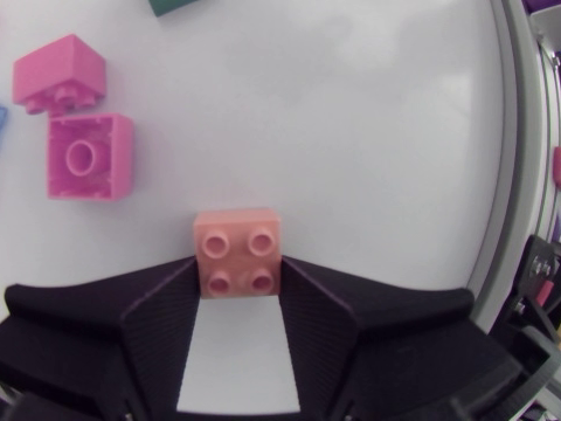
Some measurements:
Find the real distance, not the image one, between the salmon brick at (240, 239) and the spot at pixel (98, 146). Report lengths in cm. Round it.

The salmon brick at (240, 239) and the spot at pixel (98, 146) are 6 cm apart.

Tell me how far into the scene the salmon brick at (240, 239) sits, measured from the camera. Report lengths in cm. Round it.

The depth of the salmon brick at (240, 239) is 9 cm.

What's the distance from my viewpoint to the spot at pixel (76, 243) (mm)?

The camera is separated from the spot at pixel (76, 243) by 98 mm.

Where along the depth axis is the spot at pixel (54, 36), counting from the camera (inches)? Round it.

From the lens, the spot at pixel (54, 36) is about 3 in away.

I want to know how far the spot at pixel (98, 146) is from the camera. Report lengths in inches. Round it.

From where the picture was taken, the spot at pixel (98, 146) is about 3 in away.

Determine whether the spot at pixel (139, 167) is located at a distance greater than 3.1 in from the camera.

Yep.

